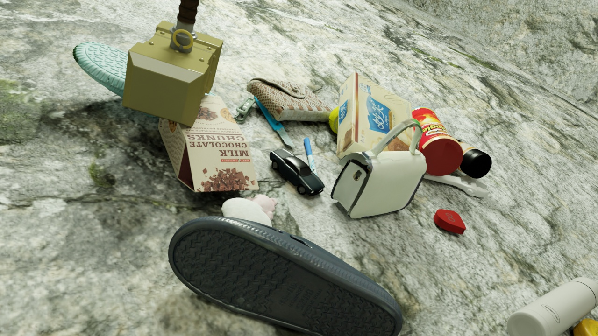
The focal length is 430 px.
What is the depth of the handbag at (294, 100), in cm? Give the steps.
Opposite edges: (257, 98), (331, 109)
Physical size parallel to the image plane ≈ 16.2 cm
Size in the image = √((331 − 257)² + (109 − 98)²) = 75 px
Depth = focal length × physical size / size in the image = 430 × 16.2 / 75 = 92.9 cm
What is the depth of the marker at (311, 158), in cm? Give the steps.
Opposite edges: (305, 137), (313, 173)
Physical size parallel to the image plane ≈ 6.8 cm
Size in the image = √((313 − 305)² + (173 − 137)²) = 37 px
Depth = focal length × physical size / size in the image = 430 × 6.8 / 37 = 79.0 cm
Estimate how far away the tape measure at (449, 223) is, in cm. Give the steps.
Opposite edges: (433, 218), (465, 227)
Physical size parallel to the image plane ≈ 6.0 cm
Size in the image = √((465 − 433)² + (227 − 218)²) = 33 px
Depth = focal length × physical size / size in the image = 430 × 6.0 / 33 = 78.2 cm
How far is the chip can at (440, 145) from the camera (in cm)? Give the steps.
Opposite edges: (426, 107), (449, 174)
Physical size parallel to the image plane ≈ 15.7 cm
Size in the image = √((449 − 426)² + (174 − 107)²) = 71 px
Depth = focal length × physical size / size in the image = 430 × 15.7 / 71 = 95.1 cm
